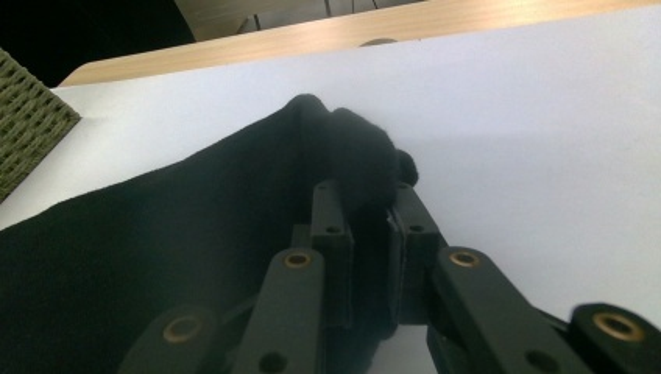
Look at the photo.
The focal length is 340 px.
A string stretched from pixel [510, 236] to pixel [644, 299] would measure 5.1 centimeters.
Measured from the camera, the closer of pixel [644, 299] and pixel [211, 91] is pixel [644, 299].
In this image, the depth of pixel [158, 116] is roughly 34.1 centimeters.
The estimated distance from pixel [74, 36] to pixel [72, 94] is 113.0 centimeters.
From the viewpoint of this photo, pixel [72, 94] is 45.0 centimeters away.
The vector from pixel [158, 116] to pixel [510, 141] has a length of 31.7 centimeters.
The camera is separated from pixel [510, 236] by 16.1 centimeters.
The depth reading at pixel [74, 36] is 127.7 centimeters.
